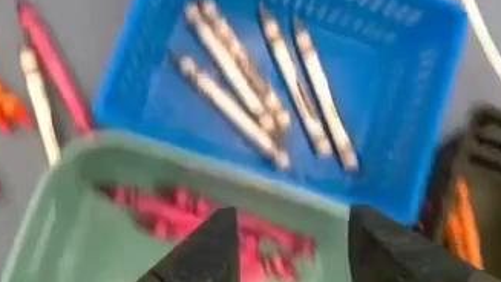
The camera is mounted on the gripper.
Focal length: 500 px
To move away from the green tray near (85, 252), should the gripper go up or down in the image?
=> up
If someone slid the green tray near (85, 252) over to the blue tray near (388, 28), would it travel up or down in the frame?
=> up
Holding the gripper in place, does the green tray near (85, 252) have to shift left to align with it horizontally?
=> no
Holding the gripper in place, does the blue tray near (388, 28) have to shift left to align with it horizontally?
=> yes
